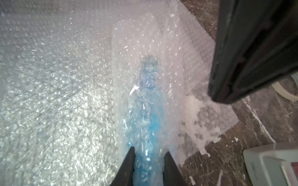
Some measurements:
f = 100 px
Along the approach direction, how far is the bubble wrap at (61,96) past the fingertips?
Around 70 mm forward.

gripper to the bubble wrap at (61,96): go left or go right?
Confirmed: left.

